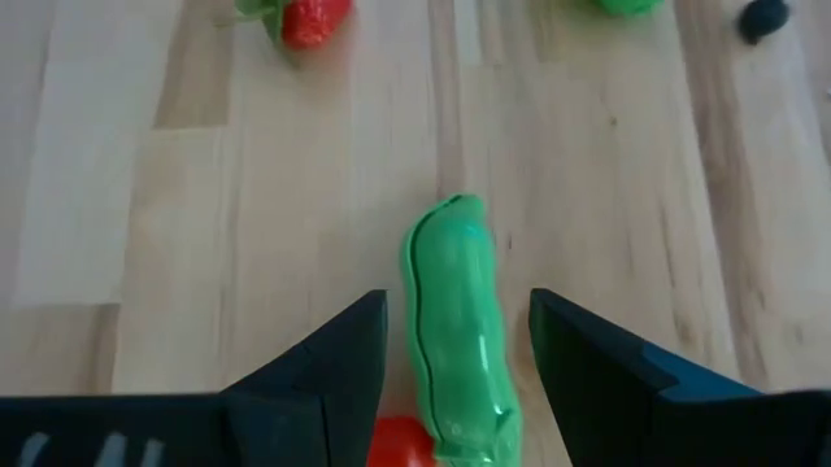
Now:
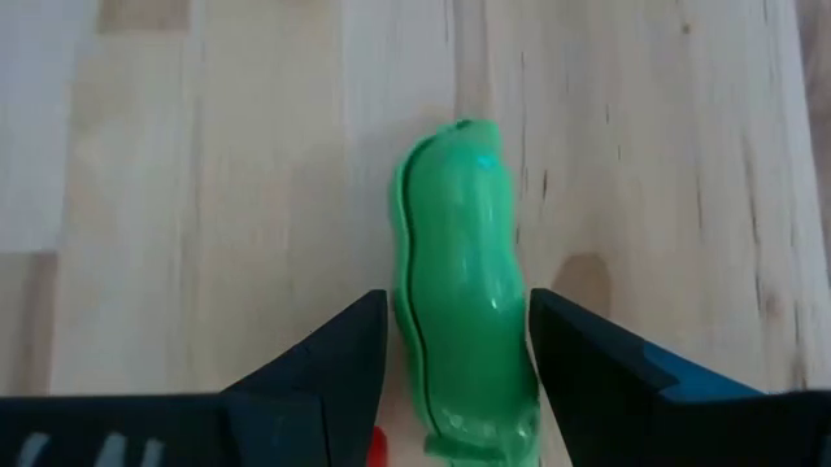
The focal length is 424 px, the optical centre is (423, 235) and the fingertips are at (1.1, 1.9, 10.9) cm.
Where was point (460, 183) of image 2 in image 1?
[453, 246]
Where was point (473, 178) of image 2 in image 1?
[463, 242]
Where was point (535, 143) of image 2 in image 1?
[501, 211]
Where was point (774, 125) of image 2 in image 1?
[682, 193]
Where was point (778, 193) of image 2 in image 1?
[687, 246]
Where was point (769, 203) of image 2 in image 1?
[680, 253]
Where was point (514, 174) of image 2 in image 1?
[492, 237]
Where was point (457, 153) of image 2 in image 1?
[451, 223]
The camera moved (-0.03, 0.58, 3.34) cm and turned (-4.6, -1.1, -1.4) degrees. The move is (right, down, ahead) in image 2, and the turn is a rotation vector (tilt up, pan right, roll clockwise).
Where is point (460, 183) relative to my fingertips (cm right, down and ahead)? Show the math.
Match in image 1: (453, 246)
Lens distortion: small
Corrected for the turn = (453, 246) rotated by (4.6, 1.1, 1.4) degrees = (461, 213)
Parallax in y = 213 - 183 = 30 px
Pixels from centre = 213 - 235 = -22 px
Depth = (focal length · move down - pixels from centre · move ahead) / parallax = (424 · 0.58 - (-22) · 3.34) / 30 = (245.92 - (-73.48)) / 30 = 319.4 / 30 = 10.6 cm
Right of the camera = (x - centre x) · depth / focal length = (460 - 423) · 10.6 / 424 = 0.9 cm
Down from the camera = (y - centre y) · depth / focal length = (183 - 235) · 10.6 / 424 = -1.3 cm
From the fingertips = (right, down, depth) - fingertips = (0.9, -1.3, 10.6) - (1.1, 1.9, 10.9) = (-0.2, -3.2, -0.3) cm
Is that point where the fingertips would close? no
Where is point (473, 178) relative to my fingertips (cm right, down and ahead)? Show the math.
Match in image 1: (463, 242)
Lens distortion: small
Corrected for the turn = (463, 242) rotated by (4.6, 1.1, 1.4) degrees = (472, 209)
Parallax in y = 209 - 178 = 31 px
Pixels from centre = 209 - 235 = -26 px
Depth = (focal length · move down - pixels from centre · move ahead) / parallax = (424 · 0.58 - (-26) · 3.34) / 31 = (245.92 - (-86.84)) / 31 = 332.76 / 31 = 10.7 cm
Right of the camera = (x - centre x) · depth / focal length = (473 - 423) · 10.7 / 424 = 1.3 cm
Down from the camera = (y - centre y) · depth / focal length = (178 - 235) · 10.7 / 424 = -1.4 cm
From the fingertips = (right, down, depth) - fingertips = (1.3, -1.4, 10.7) - (1.1, 1.9, 10.9) = (0.2, -3.3, -0.2) cm
Is that point where the fingertips would close? no
